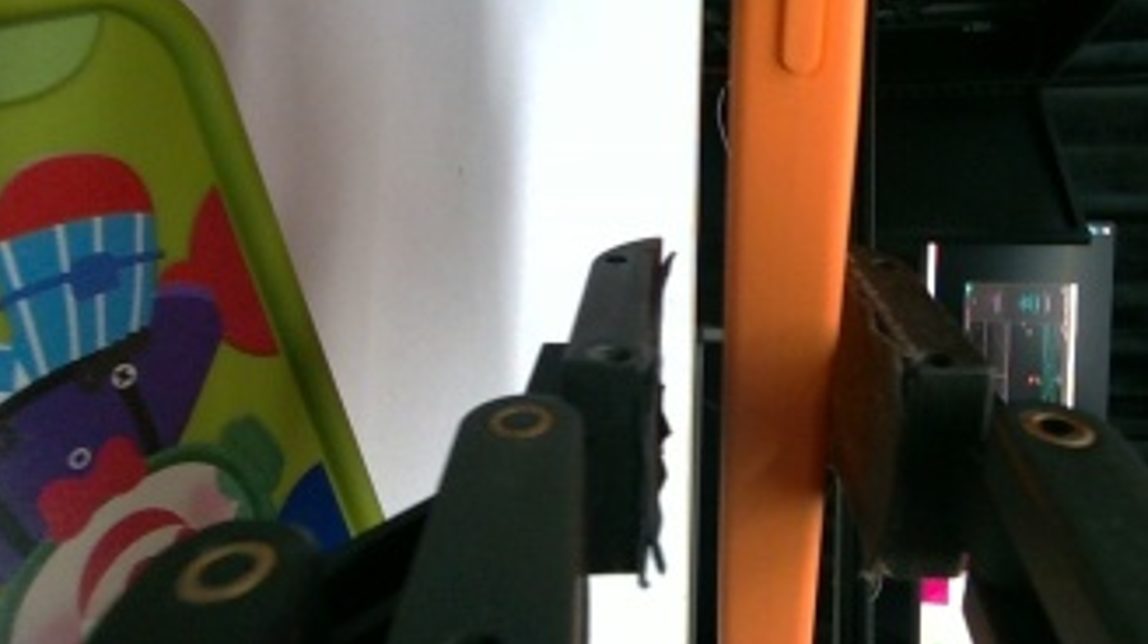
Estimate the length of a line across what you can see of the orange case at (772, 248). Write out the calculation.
Physical span ≈ 1.3 cm
Endpoints: (729, 245), (844, 253)
Span in the image = sqrt((844 - 729)^2 + (253 - 245)^2) = 115 px
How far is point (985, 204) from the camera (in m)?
1.323
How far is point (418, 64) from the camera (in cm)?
17.1
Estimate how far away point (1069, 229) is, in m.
1.277
